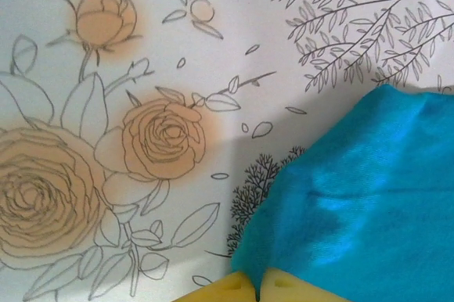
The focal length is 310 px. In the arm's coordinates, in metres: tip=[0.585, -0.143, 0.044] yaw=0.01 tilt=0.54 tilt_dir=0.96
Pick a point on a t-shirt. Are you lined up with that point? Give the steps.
T-shirt: pixel (391, 220)
Spot straight below the gripper: (244, 268)
Offset right in the picture ≈ 0.062 m
Offset up in the picture ≈ 0.014 m
Picture right, in the arm's axes = (cos(yaw), sin(yaw)) = (cos(0.01), sin(0.01)) = (1.000, 0.010)
Picture up, in the arm's axes = (-sin(yaw), cos(yaw)) = (-0.010, 1.000)
Move = offset right * picture right + offset up * picture up = 0.062 * (1.000, 0.010) + 0.014 * (-0.010, 1.000) = (0.062, 0.015) m
Goal = tip + move = (0.585, -0.143) + (0.062, 0.015) = (0.647, -0.128) m
Length of the move = sqrt(0.062^2 + 0.015^2) = 0.064 m
Lined up (within 0.02 m)? 0.064 >= 0.02, so no
